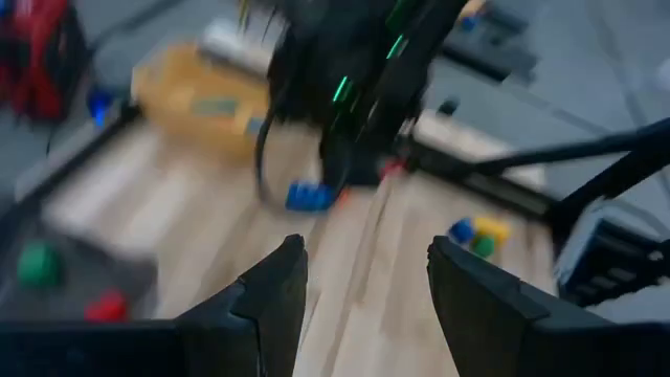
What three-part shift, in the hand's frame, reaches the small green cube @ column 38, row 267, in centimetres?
31.9 centimetres to the left, 13.6 centimetres down and 20.0 centimetres forward
